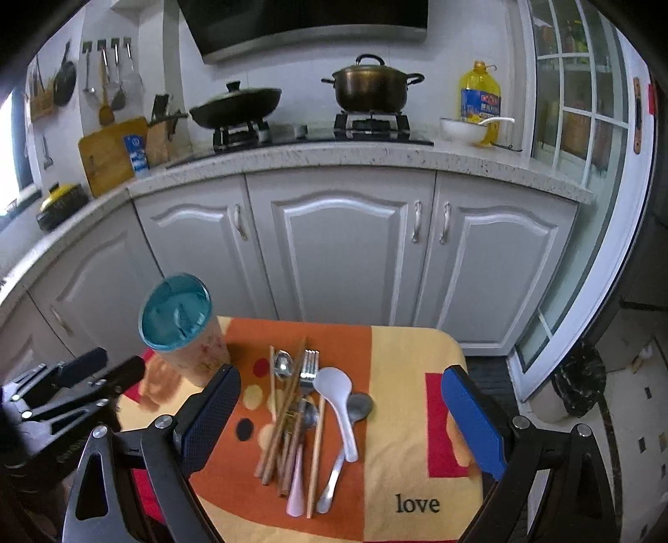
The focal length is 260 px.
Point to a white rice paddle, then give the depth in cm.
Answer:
(340, 405), 33.5 cm

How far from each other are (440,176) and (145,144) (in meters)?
1.16

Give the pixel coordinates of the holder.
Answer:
[184, 330]

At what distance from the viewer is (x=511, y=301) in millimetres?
693

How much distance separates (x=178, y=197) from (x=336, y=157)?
0.46 m

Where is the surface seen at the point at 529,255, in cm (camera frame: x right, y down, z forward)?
(54.6, -11.3, 57.3)

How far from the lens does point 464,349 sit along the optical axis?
0.86 metres

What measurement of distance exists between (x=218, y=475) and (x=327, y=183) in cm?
58.4

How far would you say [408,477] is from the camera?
253 mm

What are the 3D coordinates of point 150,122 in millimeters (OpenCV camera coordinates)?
(-678, -634, 590)

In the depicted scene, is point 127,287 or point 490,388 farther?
point 490,388

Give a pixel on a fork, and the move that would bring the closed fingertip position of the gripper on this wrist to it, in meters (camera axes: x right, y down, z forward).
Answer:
(309, 370), offset (-0.042, 0.076, 0.248)

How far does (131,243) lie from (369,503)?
0.92 metres

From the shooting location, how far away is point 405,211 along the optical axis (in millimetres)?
562

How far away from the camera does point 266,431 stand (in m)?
0.31

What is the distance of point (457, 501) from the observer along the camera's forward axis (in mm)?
215

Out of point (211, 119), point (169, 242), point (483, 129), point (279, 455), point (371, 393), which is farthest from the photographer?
point (169, 242)

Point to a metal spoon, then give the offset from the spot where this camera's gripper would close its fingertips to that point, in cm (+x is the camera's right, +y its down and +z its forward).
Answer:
(283, 366), offset (-8.3, 7.2, 25.3)

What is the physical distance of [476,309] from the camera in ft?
2.41

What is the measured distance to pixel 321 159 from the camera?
48.5 cm

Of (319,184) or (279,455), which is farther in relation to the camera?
(319,184)
